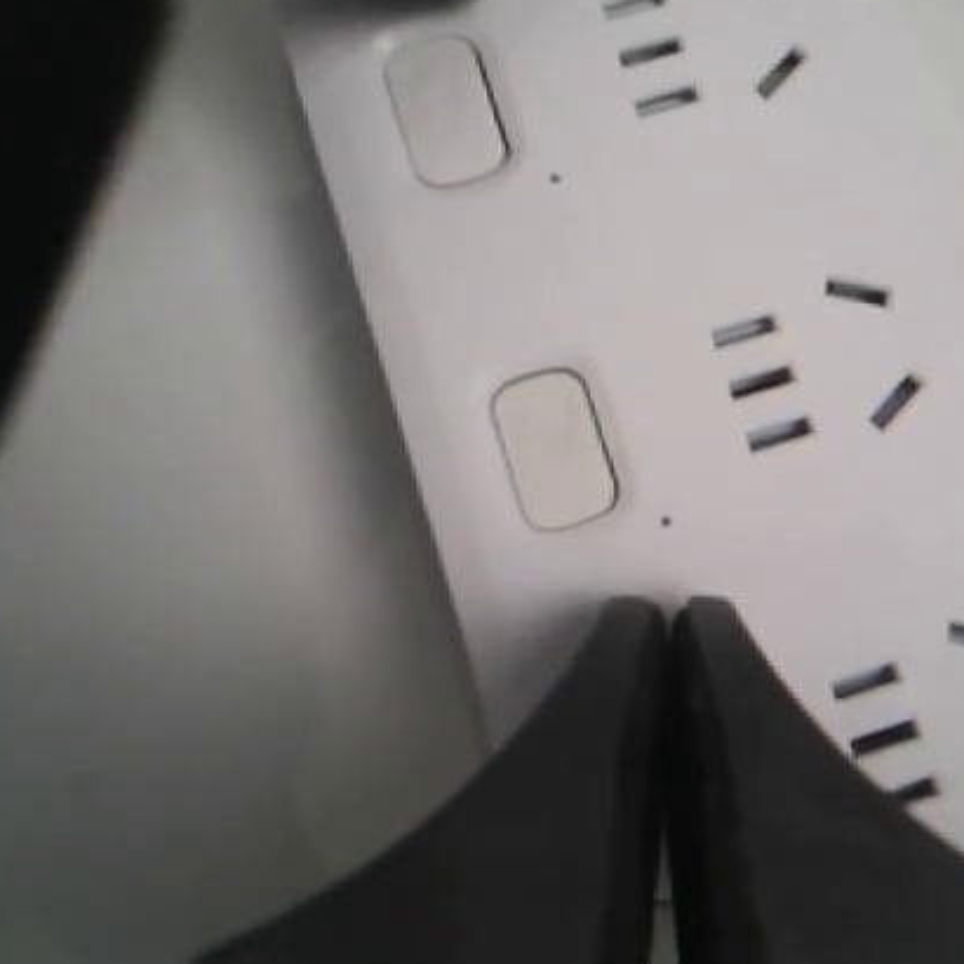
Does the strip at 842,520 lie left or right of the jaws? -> Right!
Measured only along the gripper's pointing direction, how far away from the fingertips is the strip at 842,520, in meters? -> 0.011 m forward.
